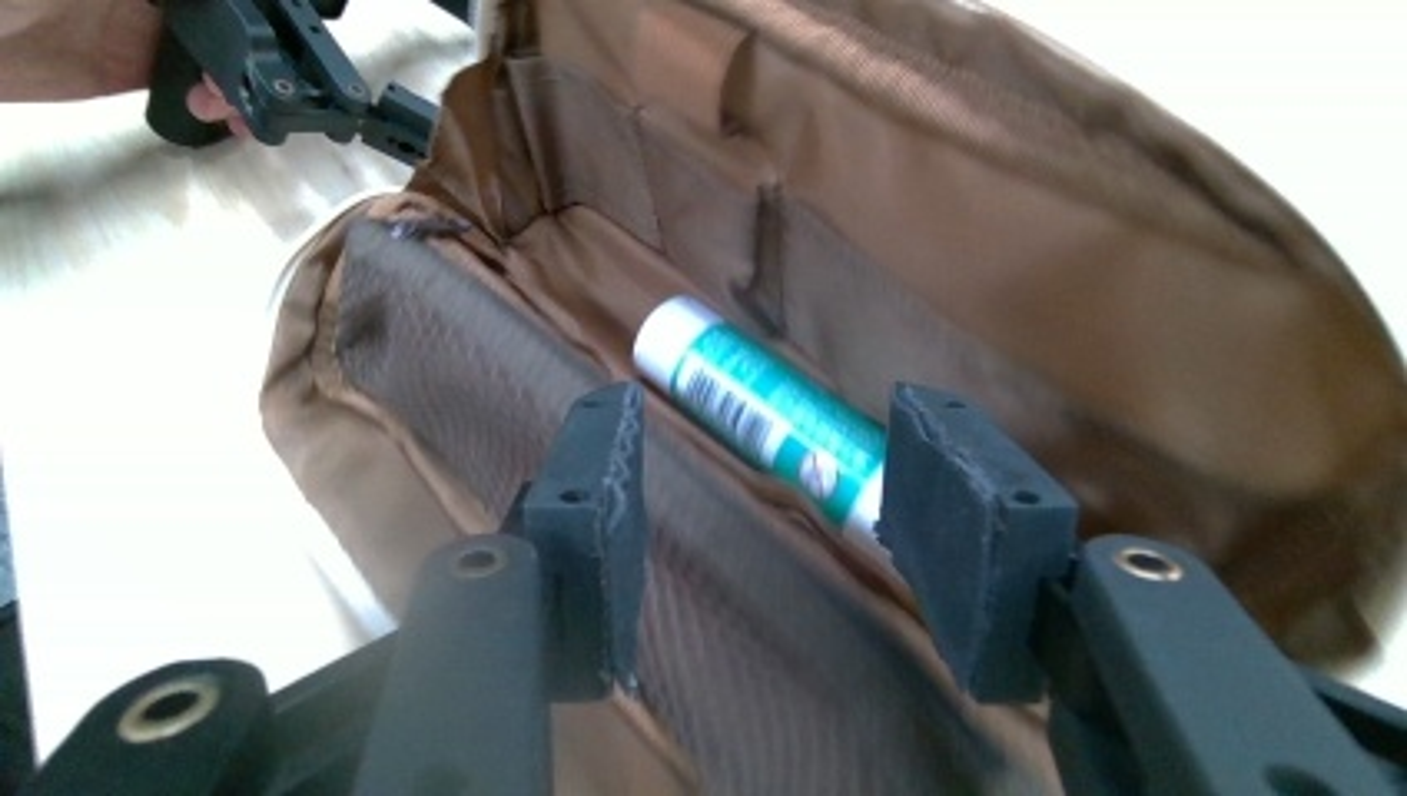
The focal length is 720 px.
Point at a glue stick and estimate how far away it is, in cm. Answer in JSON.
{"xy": [784, 422], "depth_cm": 17.4}
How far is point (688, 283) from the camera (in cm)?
20.5
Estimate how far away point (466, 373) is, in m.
0.179
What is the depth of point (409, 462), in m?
0.198
